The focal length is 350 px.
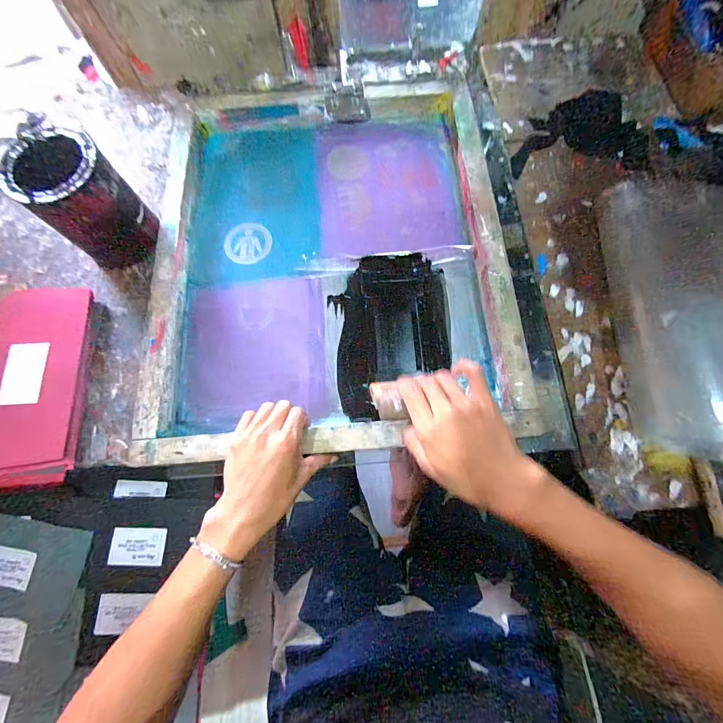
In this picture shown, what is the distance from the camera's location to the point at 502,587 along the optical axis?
16.71 inches

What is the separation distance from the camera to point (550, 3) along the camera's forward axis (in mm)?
611

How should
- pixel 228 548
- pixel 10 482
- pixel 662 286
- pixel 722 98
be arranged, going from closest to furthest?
pixel 228 548 < pixel 662 286 < pixel 10 482 < pixel 722 98

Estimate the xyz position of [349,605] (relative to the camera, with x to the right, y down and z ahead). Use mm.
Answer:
(-15, 295, 422)

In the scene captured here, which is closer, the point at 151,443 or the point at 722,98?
the point at 151,443

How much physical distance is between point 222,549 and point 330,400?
0.641ft

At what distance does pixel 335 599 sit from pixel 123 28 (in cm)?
93.1

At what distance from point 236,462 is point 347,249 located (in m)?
0.319

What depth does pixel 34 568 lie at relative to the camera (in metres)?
0.514

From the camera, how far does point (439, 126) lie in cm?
55.9

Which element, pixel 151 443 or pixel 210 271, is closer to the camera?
pixel 151 443

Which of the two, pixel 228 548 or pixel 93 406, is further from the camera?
pixel 93 406

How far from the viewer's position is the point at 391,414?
34.3 cm

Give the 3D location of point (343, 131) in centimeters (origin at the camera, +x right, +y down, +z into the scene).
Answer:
(-2.9, -36.9, 56.0)

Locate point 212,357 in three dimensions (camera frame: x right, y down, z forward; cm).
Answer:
(-19.6, -0.5, 45.7)

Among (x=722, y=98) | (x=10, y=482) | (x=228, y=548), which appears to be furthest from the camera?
(x=722, y=98)

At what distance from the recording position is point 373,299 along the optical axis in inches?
18.83

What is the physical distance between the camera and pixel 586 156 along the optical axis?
0.553 metres

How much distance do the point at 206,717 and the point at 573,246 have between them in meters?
1.268

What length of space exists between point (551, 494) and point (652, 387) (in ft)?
0.845

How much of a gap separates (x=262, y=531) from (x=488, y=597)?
0.296 meters

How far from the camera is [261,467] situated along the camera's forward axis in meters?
0.320

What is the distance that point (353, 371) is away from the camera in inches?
17.70
